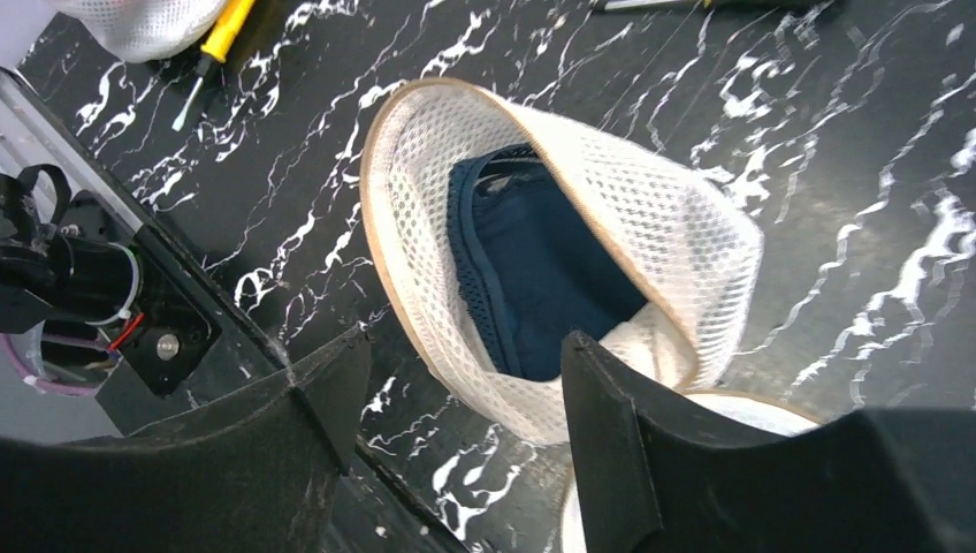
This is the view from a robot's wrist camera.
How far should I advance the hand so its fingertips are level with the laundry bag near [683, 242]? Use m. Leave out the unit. 0.064
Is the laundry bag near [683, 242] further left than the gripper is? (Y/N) N
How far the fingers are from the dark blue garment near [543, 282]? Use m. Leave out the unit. 0.131
